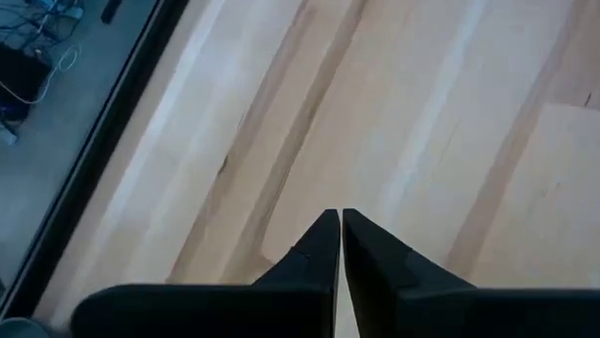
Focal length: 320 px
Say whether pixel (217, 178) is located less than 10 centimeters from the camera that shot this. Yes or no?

no

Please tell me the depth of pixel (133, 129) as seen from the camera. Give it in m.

0.30

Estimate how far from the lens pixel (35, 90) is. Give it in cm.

239

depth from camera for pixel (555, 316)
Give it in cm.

3

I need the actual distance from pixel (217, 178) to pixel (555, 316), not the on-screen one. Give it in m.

0.22

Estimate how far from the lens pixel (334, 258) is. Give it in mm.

72

